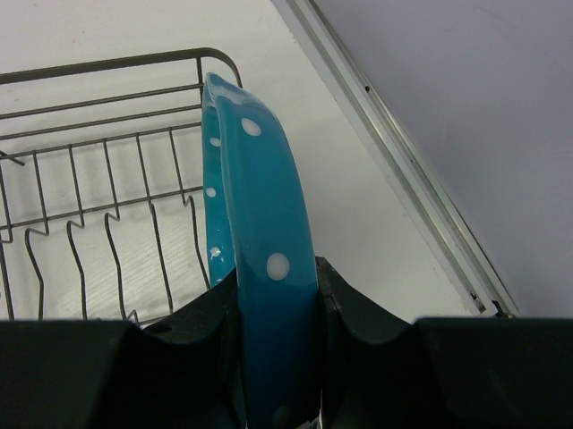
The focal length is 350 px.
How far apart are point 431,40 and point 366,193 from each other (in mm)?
153

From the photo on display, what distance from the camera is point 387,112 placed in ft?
1.36

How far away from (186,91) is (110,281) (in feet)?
0.66

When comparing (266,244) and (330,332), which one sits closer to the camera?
(330,332)

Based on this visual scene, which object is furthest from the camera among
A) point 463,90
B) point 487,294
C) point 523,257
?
point 487,294

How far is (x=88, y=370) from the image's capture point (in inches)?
1.23

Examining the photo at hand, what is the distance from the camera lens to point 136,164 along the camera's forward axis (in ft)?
1.12

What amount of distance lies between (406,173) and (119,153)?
1.011 feet

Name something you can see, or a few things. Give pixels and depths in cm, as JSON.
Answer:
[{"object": "raised metal strip", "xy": [394, 170], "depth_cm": 39.9}, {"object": "teal plate", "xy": [259, 224], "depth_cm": 9.8}]

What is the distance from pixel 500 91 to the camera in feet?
0.92

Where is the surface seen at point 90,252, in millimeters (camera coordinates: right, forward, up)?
(-180, 328, -37)

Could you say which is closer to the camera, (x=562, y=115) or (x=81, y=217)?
(x=562, y=115)

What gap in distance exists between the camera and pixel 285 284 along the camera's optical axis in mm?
97

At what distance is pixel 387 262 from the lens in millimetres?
367

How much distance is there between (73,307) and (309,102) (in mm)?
306

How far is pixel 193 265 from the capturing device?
339 millimetres

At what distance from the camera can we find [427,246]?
0.38 meters

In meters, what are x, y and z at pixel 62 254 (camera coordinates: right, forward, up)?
(-0.206, 0.326, -0.038)
